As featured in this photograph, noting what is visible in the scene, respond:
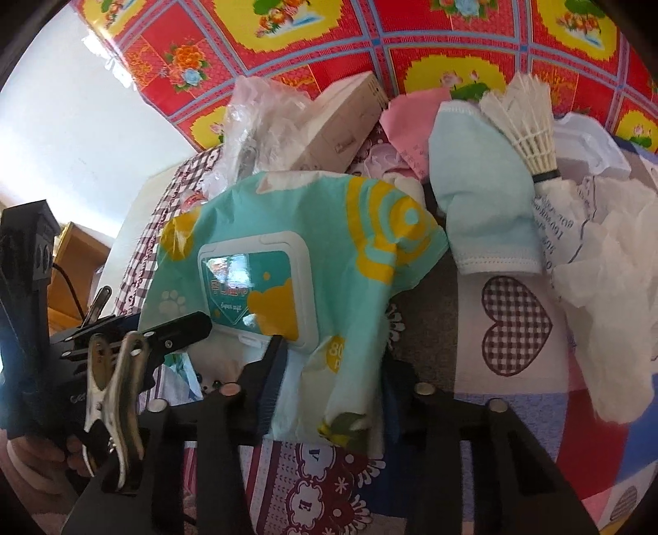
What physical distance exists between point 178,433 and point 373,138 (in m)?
0.24

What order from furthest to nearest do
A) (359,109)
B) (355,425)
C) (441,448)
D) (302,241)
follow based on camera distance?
(359,109) → (302,241) → (355,425) → (441,448)

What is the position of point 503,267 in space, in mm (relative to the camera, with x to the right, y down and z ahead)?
(87, -5, 105)

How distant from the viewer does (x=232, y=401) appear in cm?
7.0

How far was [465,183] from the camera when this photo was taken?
0.380ft

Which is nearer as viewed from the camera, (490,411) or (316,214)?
(490,411)

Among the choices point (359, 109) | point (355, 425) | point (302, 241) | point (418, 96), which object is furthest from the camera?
point (359, 109)

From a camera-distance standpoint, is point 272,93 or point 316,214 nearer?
point 316,214

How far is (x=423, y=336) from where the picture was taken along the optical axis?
0.13 meters

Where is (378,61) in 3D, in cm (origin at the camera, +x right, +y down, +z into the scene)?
(4.7, -20.8, 17.6)

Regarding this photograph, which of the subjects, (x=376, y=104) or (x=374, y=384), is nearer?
(x=374, y=384)

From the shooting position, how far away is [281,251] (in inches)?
4.32

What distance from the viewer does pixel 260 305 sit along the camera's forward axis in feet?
0.40

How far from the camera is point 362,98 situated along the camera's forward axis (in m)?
0.18

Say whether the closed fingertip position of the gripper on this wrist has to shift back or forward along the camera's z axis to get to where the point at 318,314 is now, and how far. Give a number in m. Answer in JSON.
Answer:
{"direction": "back", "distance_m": 0.024}

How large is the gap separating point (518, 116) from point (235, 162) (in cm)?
19.4

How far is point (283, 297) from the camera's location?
0.11 m

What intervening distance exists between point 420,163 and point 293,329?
12.3cm

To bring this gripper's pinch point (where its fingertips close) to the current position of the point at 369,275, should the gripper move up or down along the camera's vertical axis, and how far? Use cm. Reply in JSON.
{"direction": "up", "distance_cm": 3.7}

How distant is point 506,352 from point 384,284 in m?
0.09

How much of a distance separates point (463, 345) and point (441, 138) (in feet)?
0.40

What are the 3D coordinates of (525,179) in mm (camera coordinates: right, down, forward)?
(110, -55, 103)

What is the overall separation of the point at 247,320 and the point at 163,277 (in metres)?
0.08

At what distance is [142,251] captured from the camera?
267mm

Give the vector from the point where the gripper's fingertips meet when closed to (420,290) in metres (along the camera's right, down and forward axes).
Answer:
(0.051, -0.028, 0.009)

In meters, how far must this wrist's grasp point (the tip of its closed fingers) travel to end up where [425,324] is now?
0.05

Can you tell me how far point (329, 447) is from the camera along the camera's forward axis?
0.12 metres
